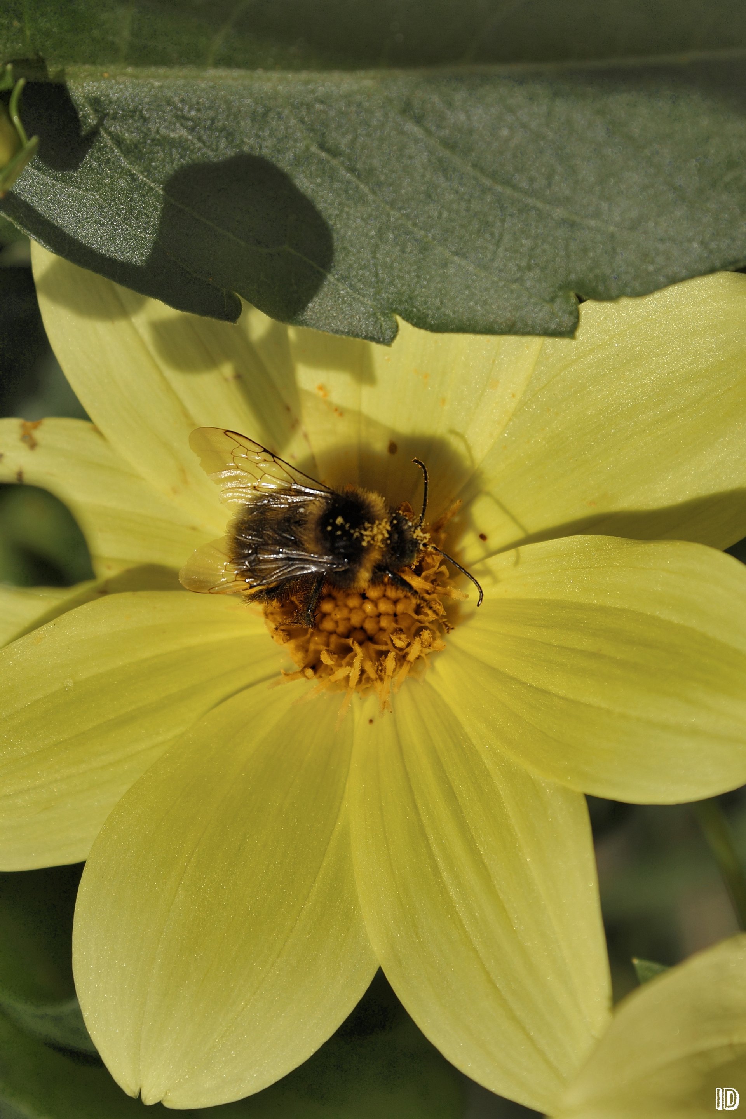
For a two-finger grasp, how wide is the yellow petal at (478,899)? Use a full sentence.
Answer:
The span of the yellow petal at (478,899) from edge to edge is 0.6 in.
